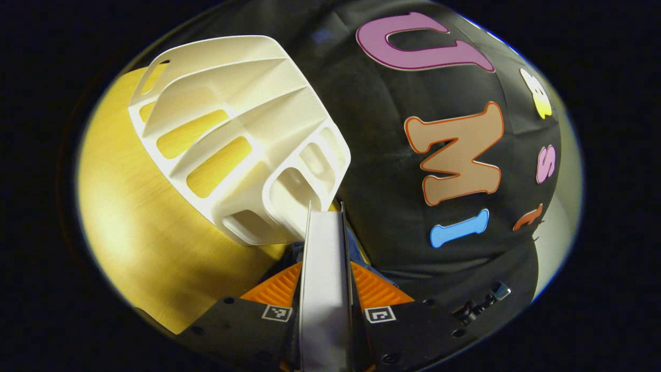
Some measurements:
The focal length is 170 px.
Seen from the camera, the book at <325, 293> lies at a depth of 9.1 cm.
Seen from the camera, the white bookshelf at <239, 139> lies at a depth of 28.0 cm.
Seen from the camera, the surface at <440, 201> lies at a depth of 45.2 cm.
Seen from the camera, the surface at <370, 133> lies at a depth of 41.2 cm.
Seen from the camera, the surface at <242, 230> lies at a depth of 20.6 cm.
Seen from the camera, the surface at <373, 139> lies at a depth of 41.9 cm.
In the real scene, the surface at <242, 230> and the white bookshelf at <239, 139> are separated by 19.3 cm, point to point.
